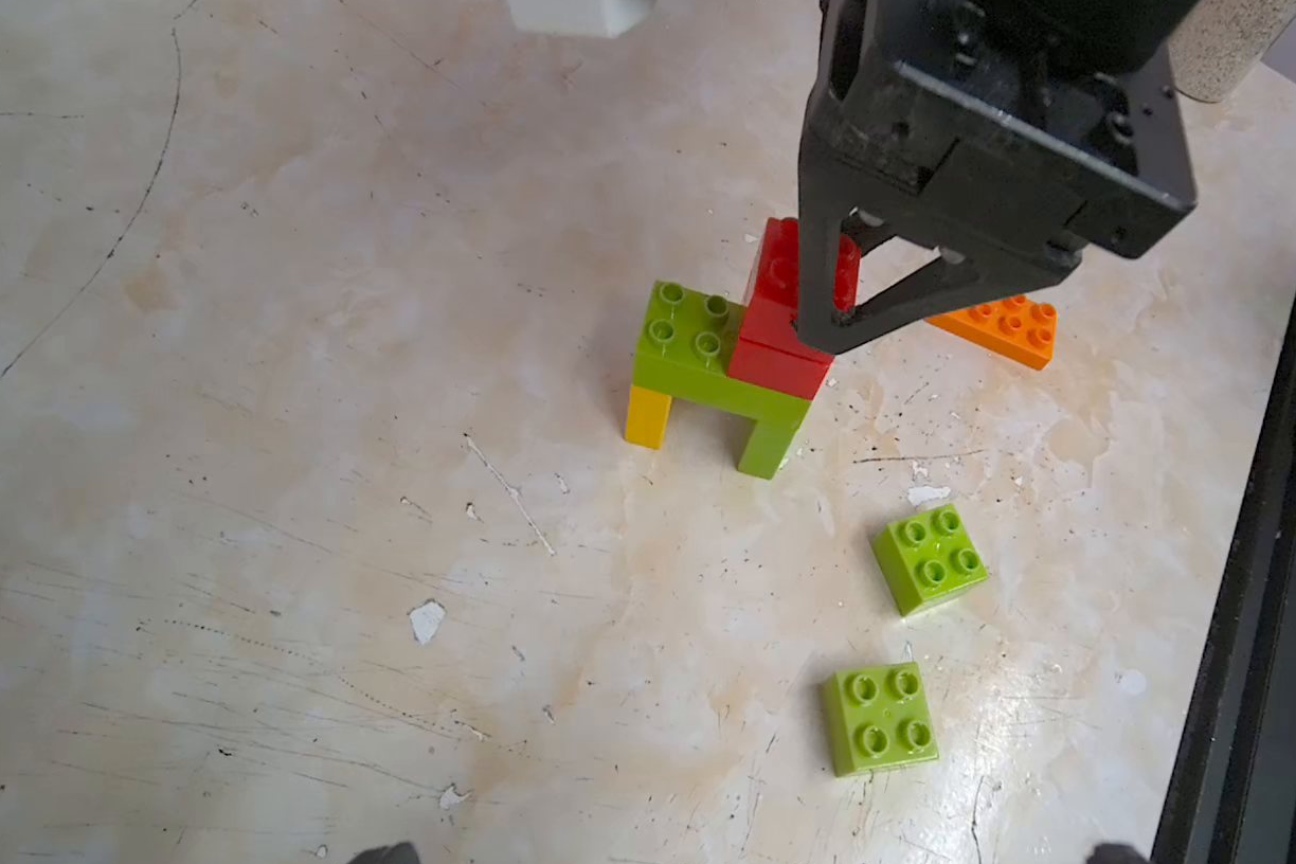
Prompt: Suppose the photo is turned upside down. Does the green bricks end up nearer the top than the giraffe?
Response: yes

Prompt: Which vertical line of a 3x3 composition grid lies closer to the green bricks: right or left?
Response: right

